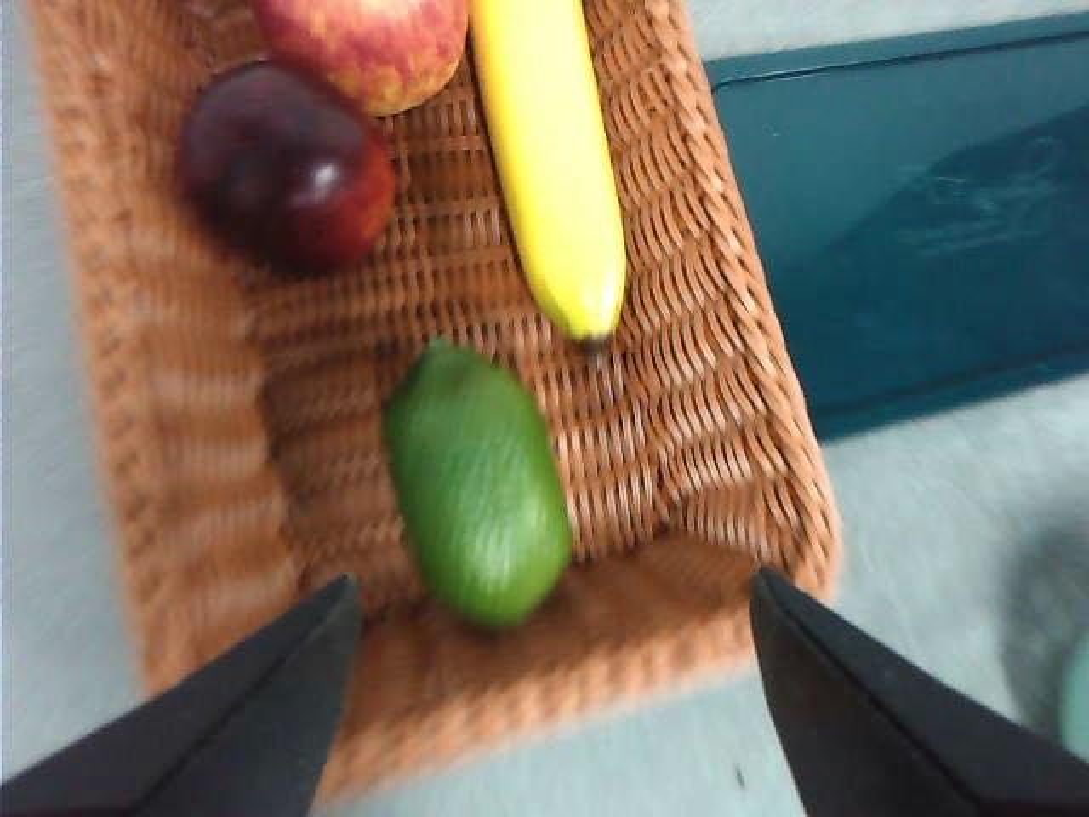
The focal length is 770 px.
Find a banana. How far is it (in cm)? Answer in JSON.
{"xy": [548, 154], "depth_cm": 25.8}
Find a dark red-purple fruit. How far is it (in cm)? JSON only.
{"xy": [279, 164], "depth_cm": 22.0}
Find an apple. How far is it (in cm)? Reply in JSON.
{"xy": [368, 36], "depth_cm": 23.4}
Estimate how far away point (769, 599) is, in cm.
11.0
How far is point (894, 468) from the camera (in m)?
0.31
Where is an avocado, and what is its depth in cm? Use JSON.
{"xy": [477, 484], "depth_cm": 21.7}
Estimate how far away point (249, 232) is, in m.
0.23
